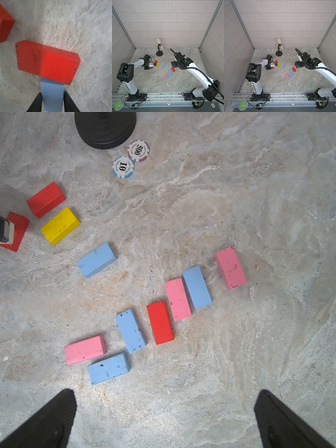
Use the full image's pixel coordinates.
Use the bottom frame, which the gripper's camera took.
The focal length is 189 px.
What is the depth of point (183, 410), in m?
0.292
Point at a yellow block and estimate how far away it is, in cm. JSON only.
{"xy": [60, 226], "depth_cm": 32.8}
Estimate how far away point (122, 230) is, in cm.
33.5
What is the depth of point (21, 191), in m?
0.359
